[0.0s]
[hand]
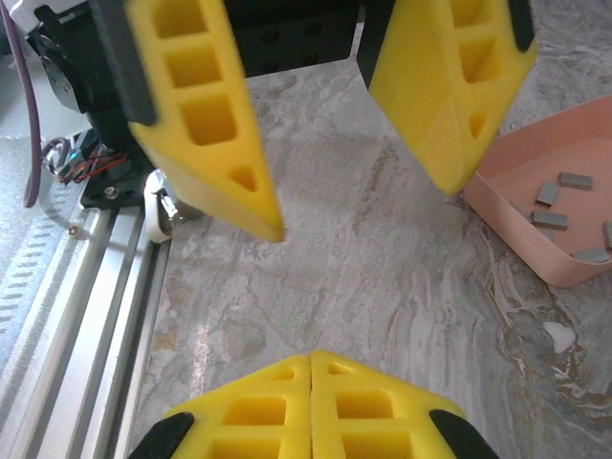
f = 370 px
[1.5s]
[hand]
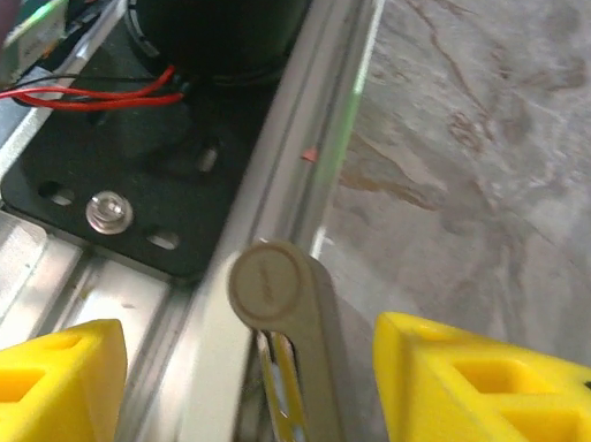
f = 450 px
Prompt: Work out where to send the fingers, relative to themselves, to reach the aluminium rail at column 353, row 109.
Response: Right: 0.047 m, up: 0.011 m, forward: 0.120 m

